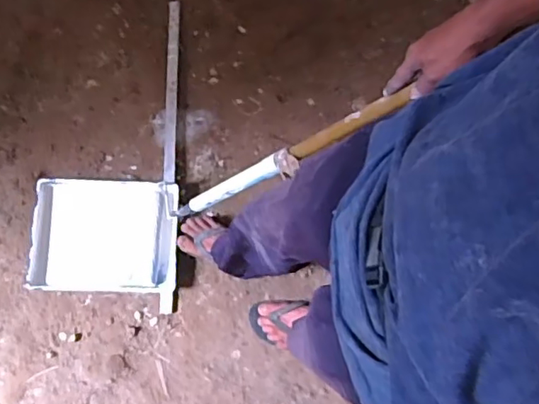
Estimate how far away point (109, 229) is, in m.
1.37
